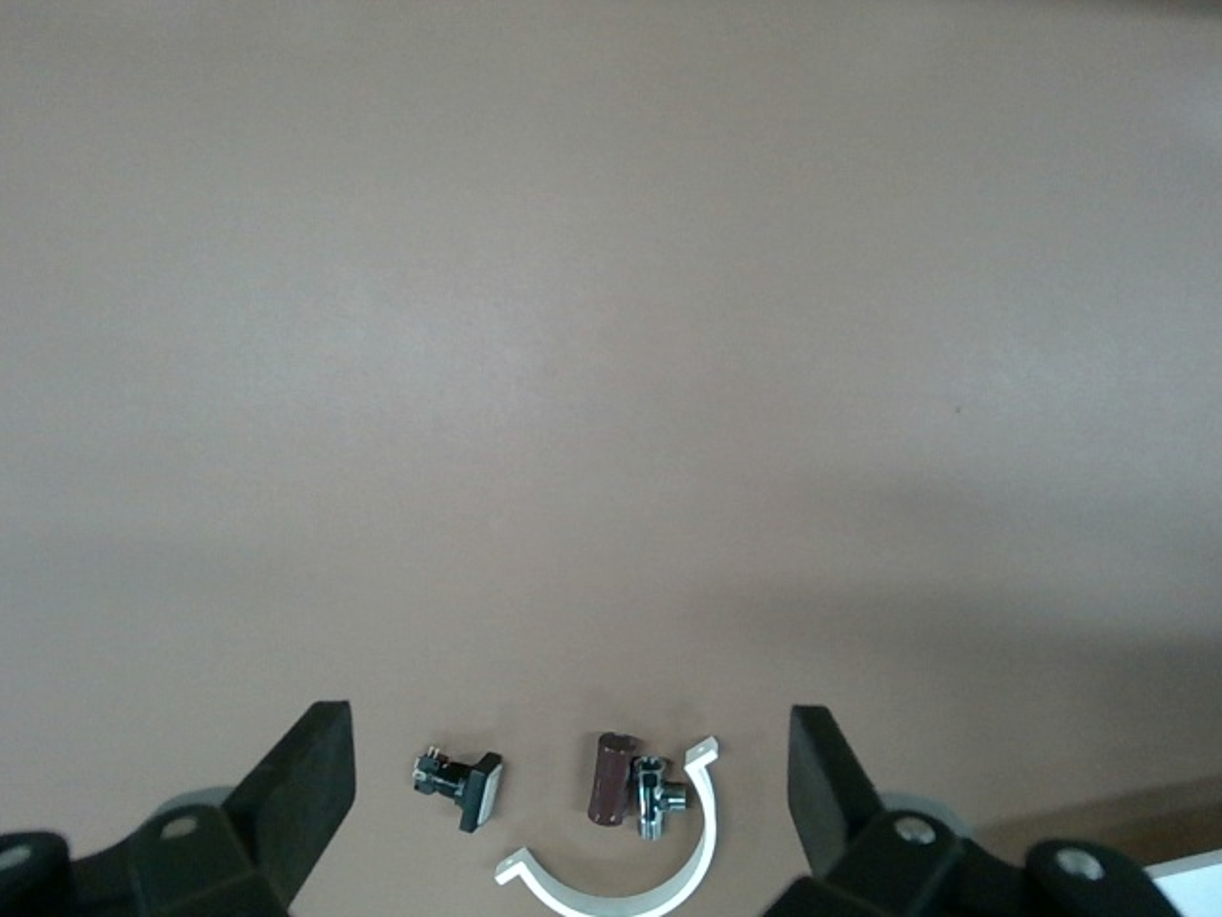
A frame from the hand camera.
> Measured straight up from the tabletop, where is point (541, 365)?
0.000m.
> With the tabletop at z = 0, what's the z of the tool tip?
0.397m.
